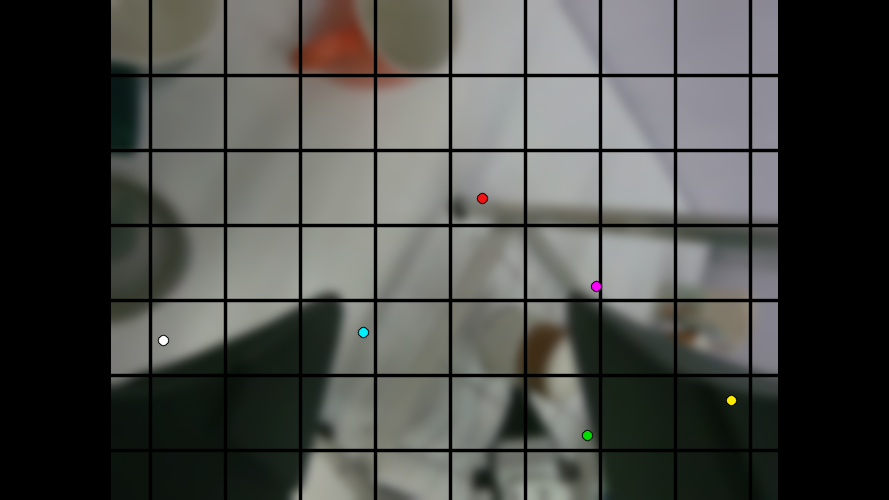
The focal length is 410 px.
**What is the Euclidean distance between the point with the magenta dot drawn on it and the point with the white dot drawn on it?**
55.4 centimeters

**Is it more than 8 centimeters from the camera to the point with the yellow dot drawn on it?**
no

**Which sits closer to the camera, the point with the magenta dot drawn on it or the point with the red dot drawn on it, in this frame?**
the point with the red dot drawn on it

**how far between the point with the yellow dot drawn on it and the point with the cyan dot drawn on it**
35.0 centimeters

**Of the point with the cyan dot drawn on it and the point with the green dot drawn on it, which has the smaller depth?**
the point with the cyan dot drawn on it

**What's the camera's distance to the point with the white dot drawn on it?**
28.3 centimeters

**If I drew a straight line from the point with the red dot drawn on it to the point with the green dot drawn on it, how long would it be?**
38.3 centimeters

